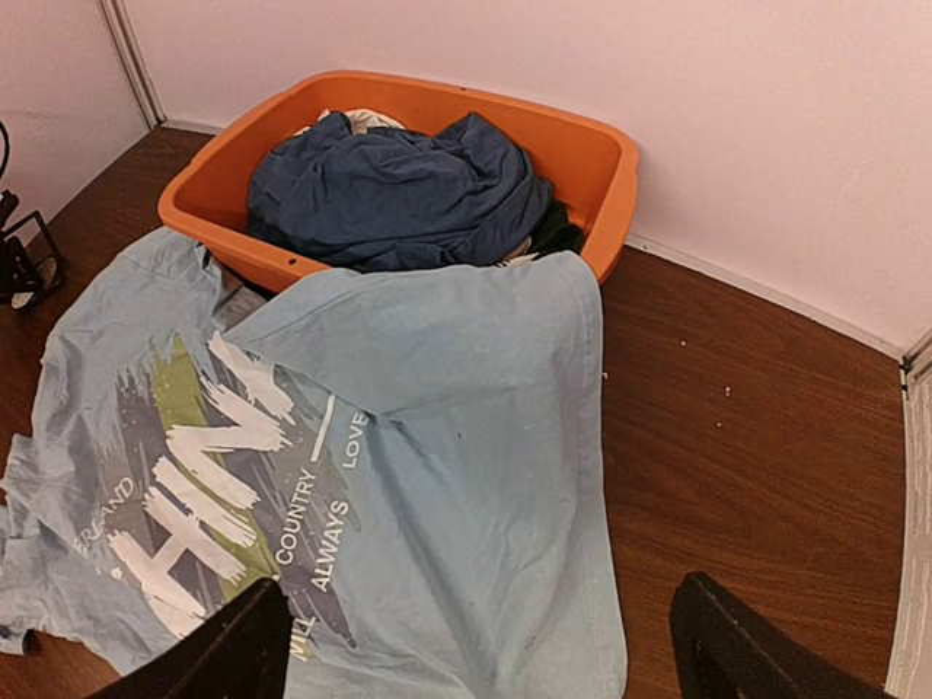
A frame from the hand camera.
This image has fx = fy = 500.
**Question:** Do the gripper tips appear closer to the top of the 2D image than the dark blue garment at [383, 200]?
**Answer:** no

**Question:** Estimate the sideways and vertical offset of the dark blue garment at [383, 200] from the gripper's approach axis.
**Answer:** 8.0 centimetres left and 3.8 centimetres up

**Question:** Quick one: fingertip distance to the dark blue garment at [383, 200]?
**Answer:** roughly 37.4 centimetres

